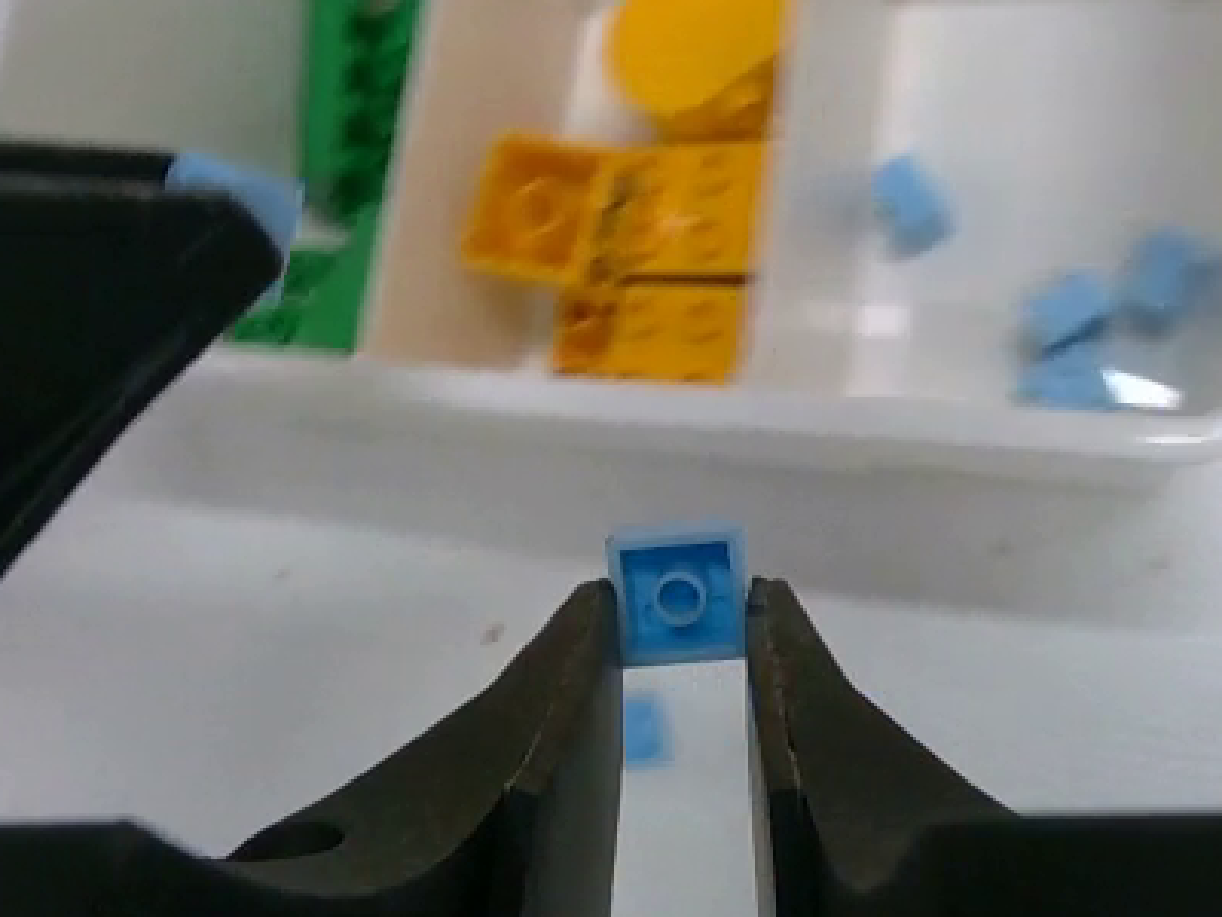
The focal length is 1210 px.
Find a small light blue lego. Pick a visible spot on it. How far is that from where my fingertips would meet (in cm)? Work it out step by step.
Where the fingertips would meet: at (687, 611), depth ≈ 14.9 cm
Small light blue lego: at (679, 576), depth ≈ 13.9 cm
Ahead = object depth - fingertip depth = 13.9 - 14.9 = -1.0 cm
Right of the fingertips ≈ -0.1 cm
Down from the fingertips ≈ -0.5 cm
Distance = √(ahead² + right² + down²) = √((-1.0)² + (-0.1)² + (-0.5)²) = 1.1 cm
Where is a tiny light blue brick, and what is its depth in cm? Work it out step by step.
Pixel: (1168, 264)
Edges: (1134, 323), (1190, 233)
Size in pixels = √((1190 - 1134)² + (323 - 233)²) = 106 px
Real size ≈ 2.1 cm
Depth = focal length × real size / size in pixels = 1210 × 2.1 / 106 = 24.0 cm
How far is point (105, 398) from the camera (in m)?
0.138
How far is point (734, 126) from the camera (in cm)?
27.4
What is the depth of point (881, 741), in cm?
9.5
